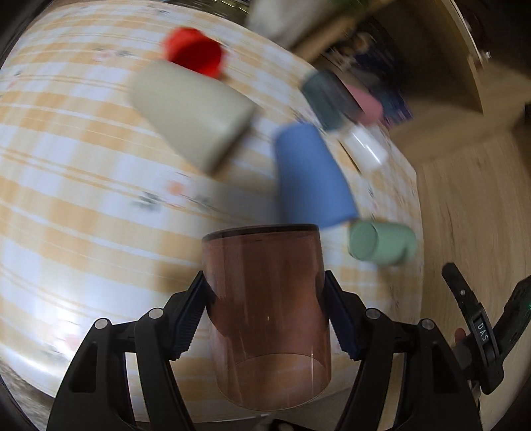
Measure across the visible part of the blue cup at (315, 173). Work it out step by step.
Actual size ≈ 5.9 cm
Opposite edges: (279, 185), (338, 167)
Size in the image = √((338 - 279)² + (185 - 167)²) = 62 px
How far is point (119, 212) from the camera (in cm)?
13.2
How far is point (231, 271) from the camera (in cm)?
8.9
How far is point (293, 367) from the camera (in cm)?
7.7
